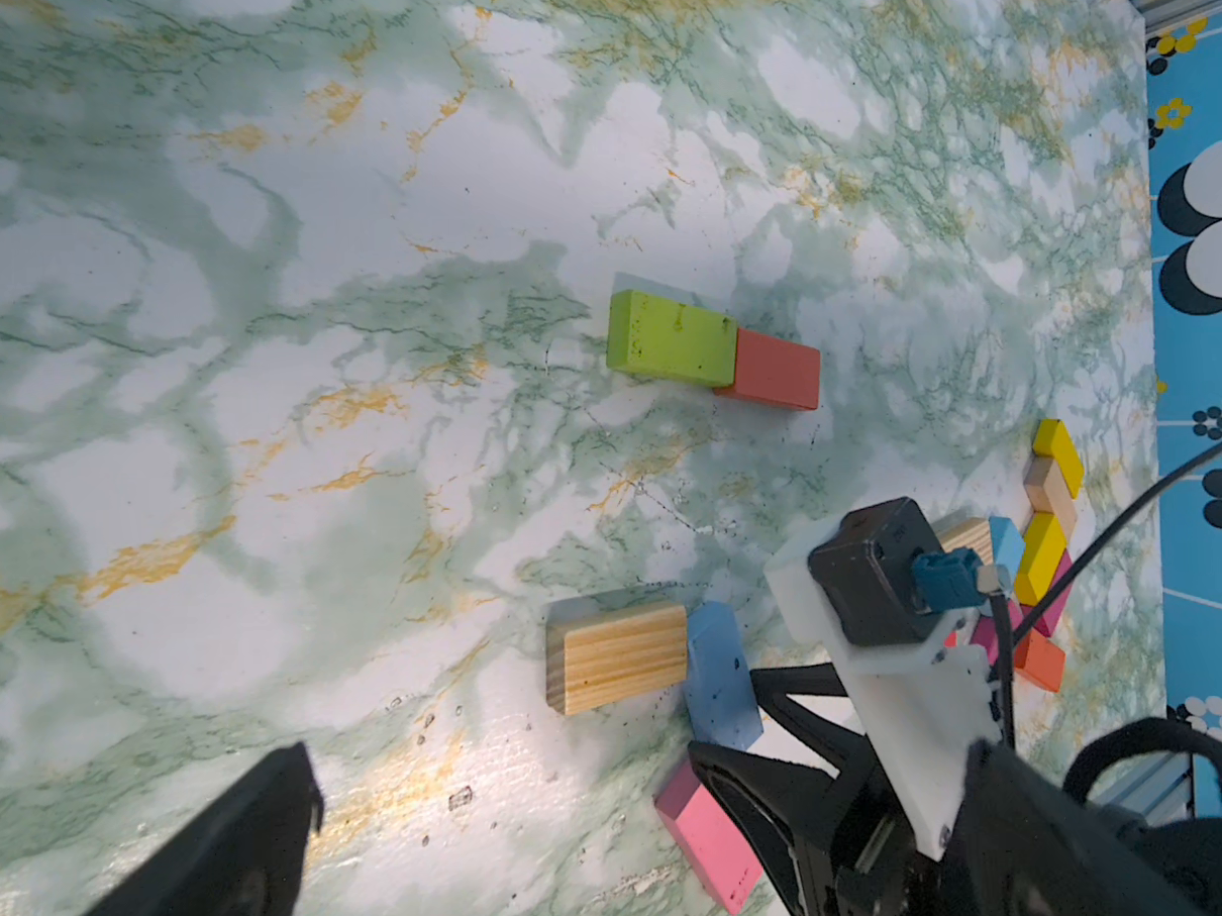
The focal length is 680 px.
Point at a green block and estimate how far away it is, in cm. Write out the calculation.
Location: (671, 338)
Edges: (666, 378), (678, 303)
Size in the image = sqrt((678 - 666)^2 + (378 - 303)^2) = 76 px
Actual size ≈ 3.0 cm
Distance from the camera = focal length * actual size / size in the image = 680 * 3.0 / 76 = 26.8 cm
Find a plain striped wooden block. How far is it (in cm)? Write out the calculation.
Location: (617, 653)
Edges: (607, 614), (626, 697)
Size in the image = sqrt((626 - 607)^2 + (697 - 614)^2) = 85 px
Actual size ≈ 3.2 cm
Distance from the camera = focal length * actual size / size in the image = 680 * 3.2 / 85 = 25.6 cm
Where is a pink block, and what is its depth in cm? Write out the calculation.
Location: (718, 851)
Edges: (670, 778), (747, 898)
Size in the image = sqrt((747 - 670)^2 + (898 - 778)^2) = 143 px
Actual size ≈ 6.4 cm
Distance from the camera = focal length * actual size / size in the image = 680 * 6.4 / 143 = 30.4 cm
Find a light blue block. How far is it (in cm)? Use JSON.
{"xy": [718, 692], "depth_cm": 29.7}
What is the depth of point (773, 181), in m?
0.35
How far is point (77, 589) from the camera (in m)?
0.18
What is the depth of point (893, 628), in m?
0.19
